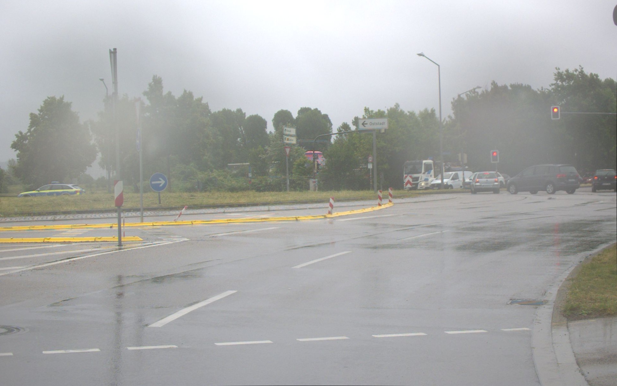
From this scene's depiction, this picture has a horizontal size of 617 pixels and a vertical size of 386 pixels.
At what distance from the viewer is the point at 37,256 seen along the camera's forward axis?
18531 millimetres

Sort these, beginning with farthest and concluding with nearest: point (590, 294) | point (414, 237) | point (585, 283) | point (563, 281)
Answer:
point (414, 237) → point (563, 281) → point (585, 283) → point (590, 294)

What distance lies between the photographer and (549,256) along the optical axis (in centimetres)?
1766

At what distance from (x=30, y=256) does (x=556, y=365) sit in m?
11.9

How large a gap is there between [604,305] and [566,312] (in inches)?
15.6

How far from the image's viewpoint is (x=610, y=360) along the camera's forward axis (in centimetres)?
868

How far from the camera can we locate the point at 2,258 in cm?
1801

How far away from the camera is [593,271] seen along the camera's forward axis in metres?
14.5

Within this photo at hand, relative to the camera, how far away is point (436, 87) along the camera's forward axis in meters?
45.1

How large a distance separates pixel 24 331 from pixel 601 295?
6077mm

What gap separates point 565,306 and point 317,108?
1369 inches

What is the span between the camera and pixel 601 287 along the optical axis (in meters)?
12.8

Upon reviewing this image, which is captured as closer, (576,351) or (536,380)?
(536,380)

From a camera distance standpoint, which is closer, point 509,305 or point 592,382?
point 592,382

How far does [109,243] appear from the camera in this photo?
70.6ft

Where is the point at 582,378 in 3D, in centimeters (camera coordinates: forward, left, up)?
(813, -204, -139)

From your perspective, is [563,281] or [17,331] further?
[563,281]

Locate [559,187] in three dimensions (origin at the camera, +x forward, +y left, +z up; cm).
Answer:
(5989, -1375, 9)

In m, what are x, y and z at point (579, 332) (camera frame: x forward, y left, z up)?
(10.36, -2.57, -1.34)

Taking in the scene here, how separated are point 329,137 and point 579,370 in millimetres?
37444

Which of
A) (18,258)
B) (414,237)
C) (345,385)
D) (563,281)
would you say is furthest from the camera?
(414,237)

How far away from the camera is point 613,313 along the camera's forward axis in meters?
10.9

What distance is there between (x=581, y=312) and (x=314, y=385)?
13.9 ft
